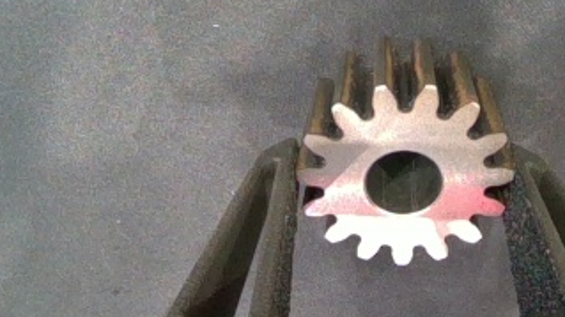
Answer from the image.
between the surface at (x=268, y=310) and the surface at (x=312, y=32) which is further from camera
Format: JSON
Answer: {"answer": "surface at (x=312, y=32)"}
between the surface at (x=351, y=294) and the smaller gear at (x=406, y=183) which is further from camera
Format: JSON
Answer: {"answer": "surface at (x=351, y=294)"}
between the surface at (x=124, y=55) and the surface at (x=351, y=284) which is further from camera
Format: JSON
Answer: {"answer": "surface at (x=351, y=284)"}
